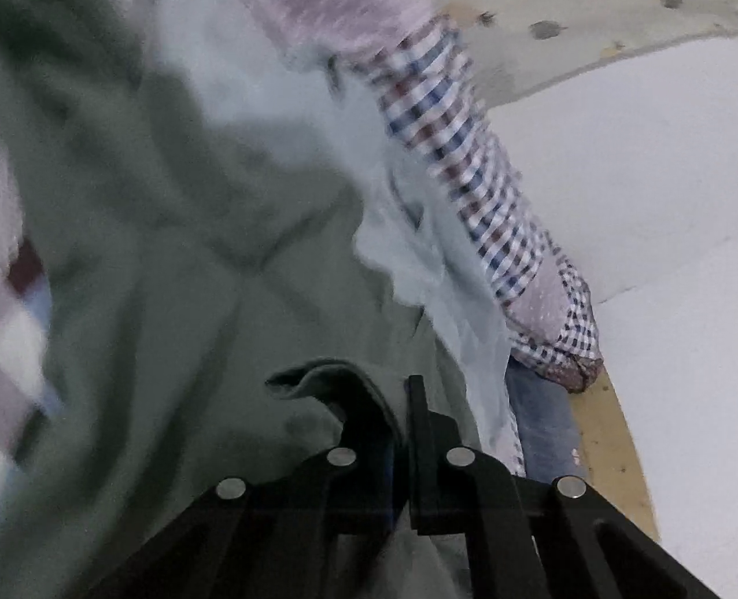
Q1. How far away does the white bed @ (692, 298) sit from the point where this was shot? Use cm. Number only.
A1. 113.7

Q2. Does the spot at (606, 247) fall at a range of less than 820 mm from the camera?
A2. No

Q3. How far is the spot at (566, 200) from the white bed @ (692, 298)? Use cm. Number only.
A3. 83.6

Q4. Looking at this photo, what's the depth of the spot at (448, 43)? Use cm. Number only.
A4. 57.9

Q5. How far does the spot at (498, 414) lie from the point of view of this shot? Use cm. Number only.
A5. 56.6

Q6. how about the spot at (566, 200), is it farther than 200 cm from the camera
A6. No

